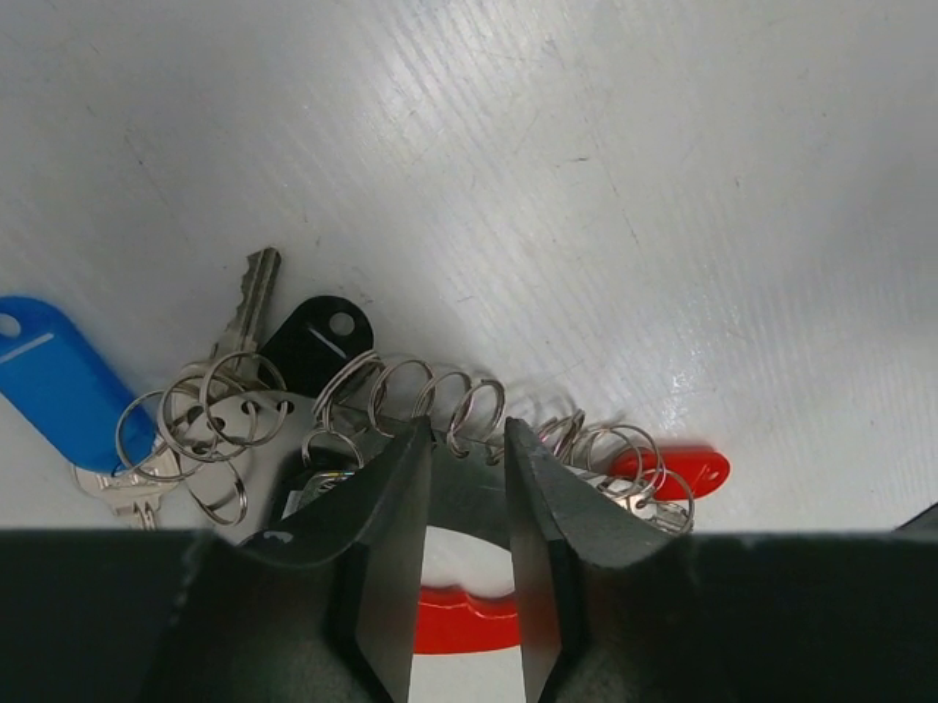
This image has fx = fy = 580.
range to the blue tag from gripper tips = 9.7 centimeters
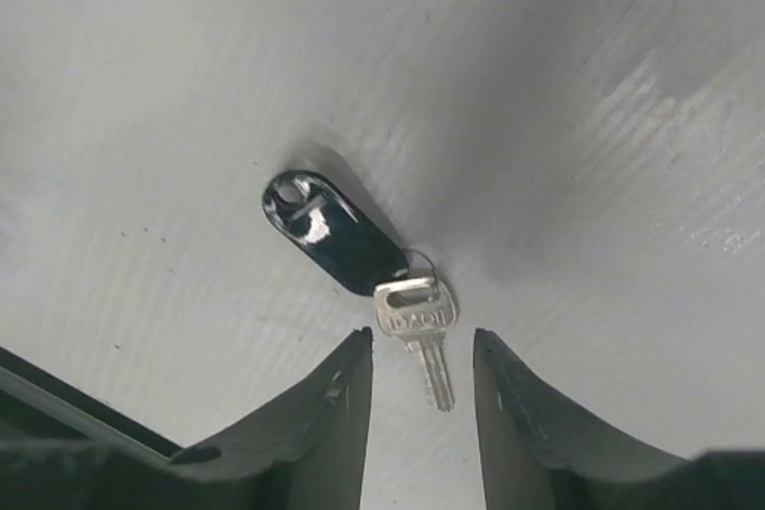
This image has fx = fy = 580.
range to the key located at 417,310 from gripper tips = 2.8 centimeters
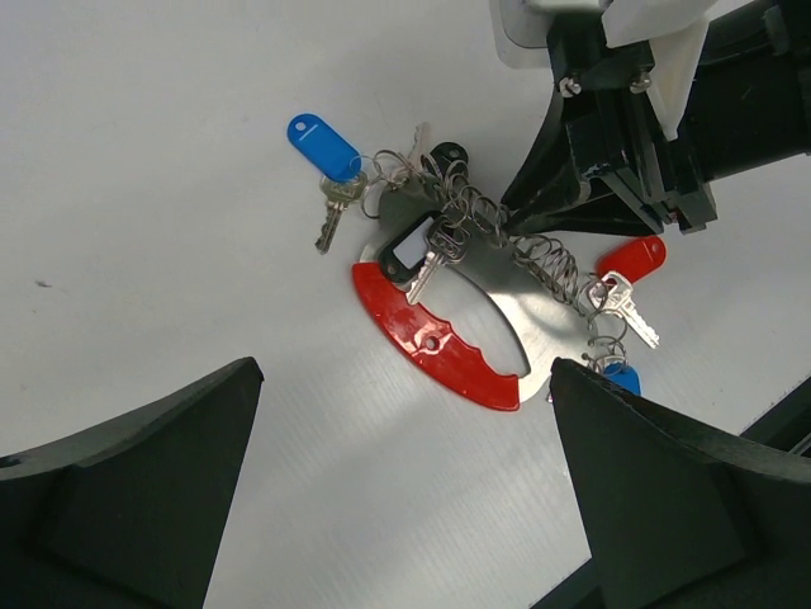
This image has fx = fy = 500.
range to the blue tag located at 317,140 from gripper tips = 18.2 centimeters
